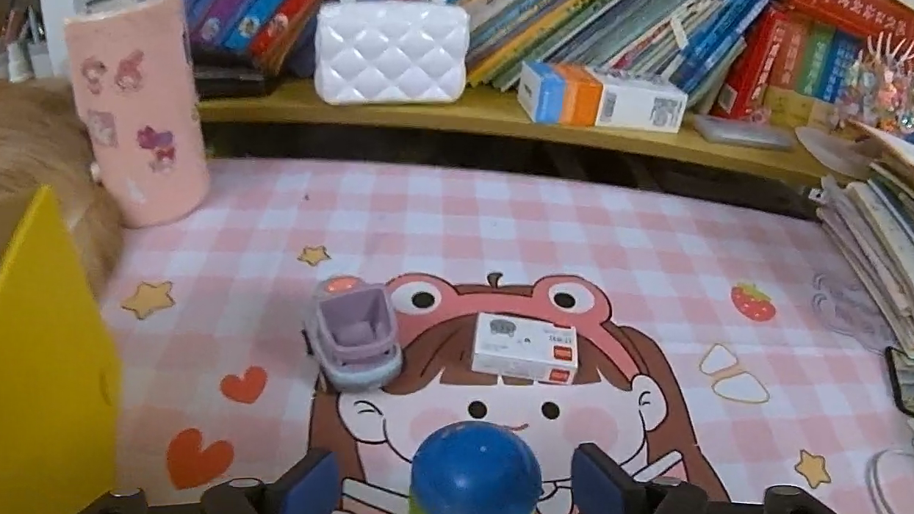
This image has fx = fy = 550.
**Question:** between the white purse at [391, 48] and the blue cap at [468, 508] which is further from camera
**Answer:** Probably the white purse.

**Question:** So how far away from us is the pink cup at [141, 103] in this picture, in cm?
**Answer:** It's about 28.9 cm away.

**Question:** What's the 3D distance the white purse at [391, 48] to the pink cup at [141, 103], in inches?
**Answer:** approx 7.8 in

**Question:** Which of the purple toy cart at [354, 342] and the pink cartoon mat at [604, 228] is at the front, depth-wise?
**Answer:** It looks like the purple toy cart is nearer.

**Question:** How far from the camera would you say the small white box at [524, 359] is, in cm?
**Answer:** That's 27.5 cm.

